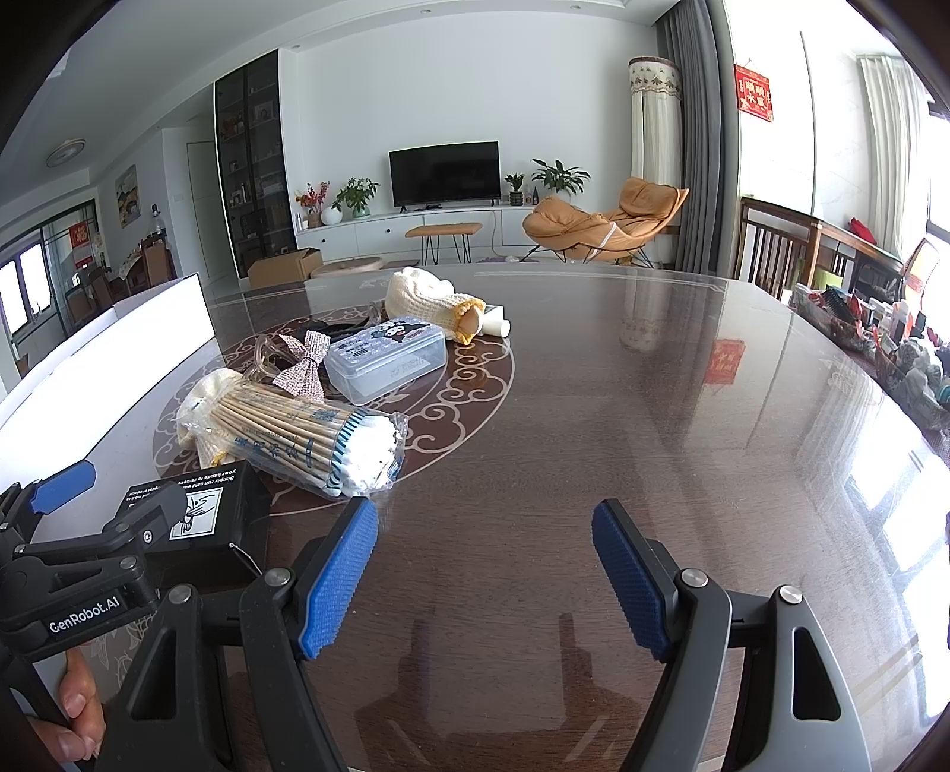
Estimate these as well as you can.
In terms of distance from the viewer, the black box at <229, 502> is, compared with the white container at <393, 352>, closer.
Toward the black box at <229, 502>, the cream knitted glove must move in the image in this vertical direction: down.
Compared with the white container at <393, 352>, the black box at <229, 502> sits to the left in the photo.
To bring the sparkly bow to the horizontal middle of the image, push it to the right.
To reach the cream knitted glove, the black box at <229, 502> would have to move horizontally in the image, toward the right.
Toward the white container at <393, 352>, the black box at <229, 502> must move in the image in this vertical direction: up.
